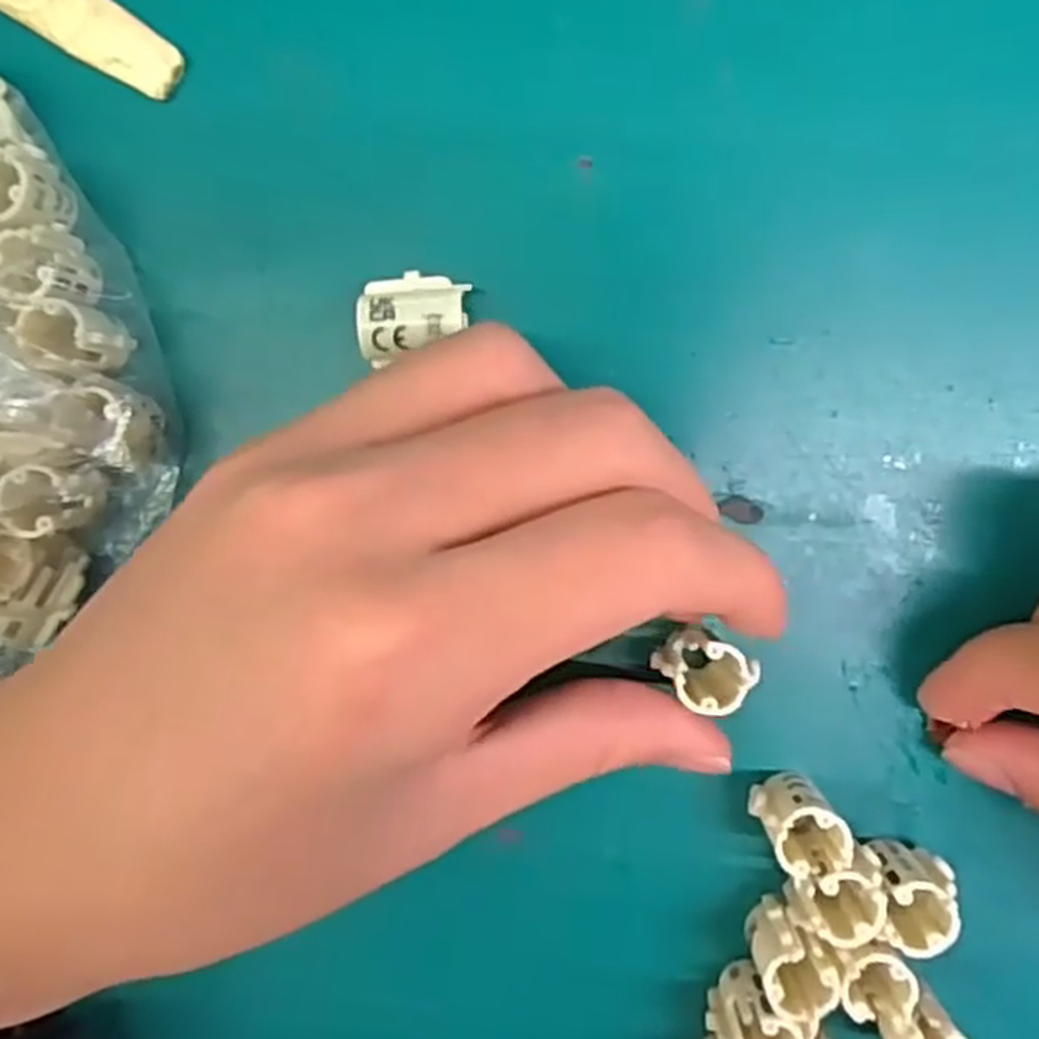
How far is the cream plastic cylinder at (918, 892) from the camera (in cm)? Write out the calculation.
Endpoints: (900, 841), (925, 960)
True size ≈ 2.5 cm
Apparent size = √((925 − 900)² + (960 − 841)²) = 122 px
Focal length ≈ 960 px
Distance from the camera = focal length × true size ÷ apparent size = 960 × 2.5 ÷ 122 = 19.7 cm
